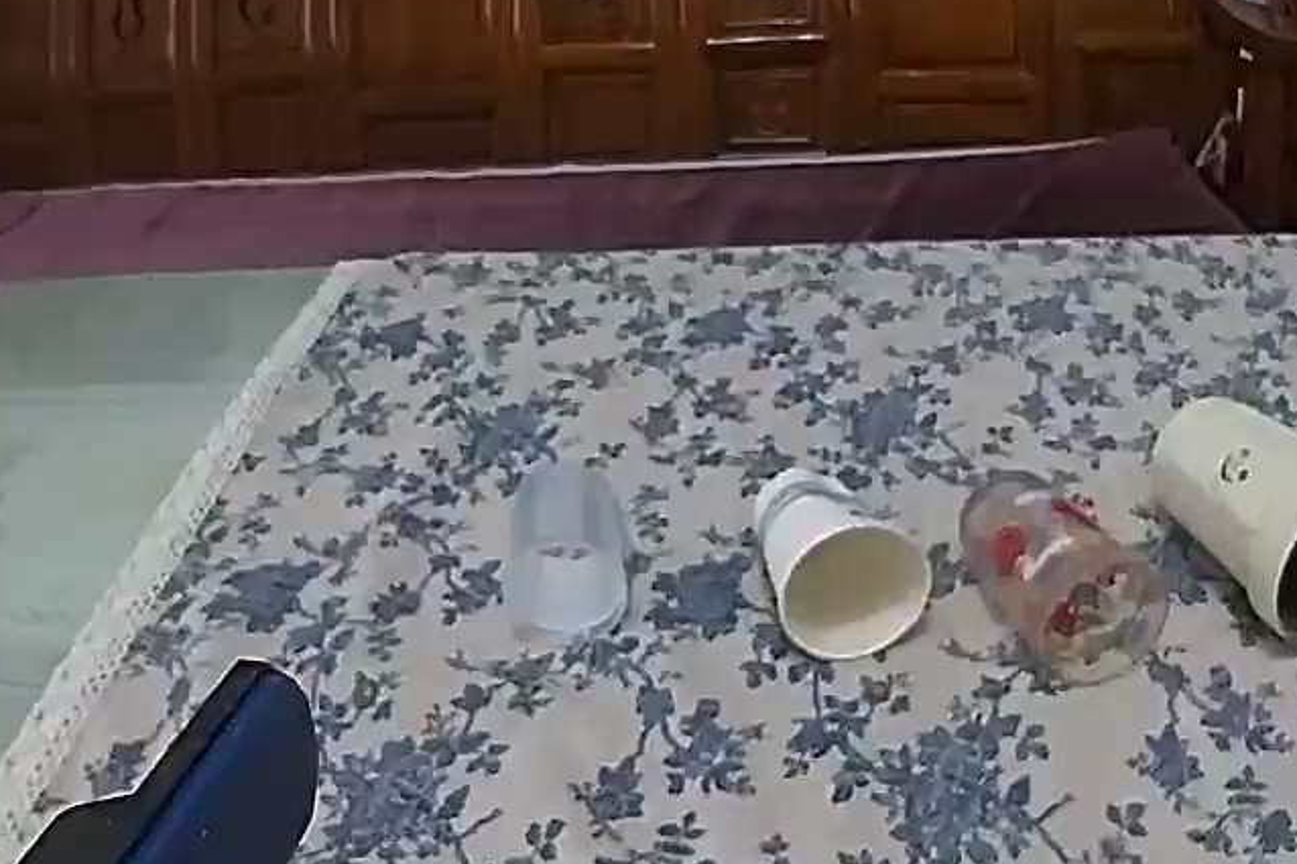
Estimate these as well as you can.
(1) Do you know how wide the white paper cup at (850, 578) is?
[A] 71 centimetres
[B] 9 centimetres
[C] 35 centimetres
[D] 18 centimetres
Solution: B
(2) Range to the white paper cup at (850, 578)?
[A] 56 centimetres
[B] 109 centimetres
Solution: A
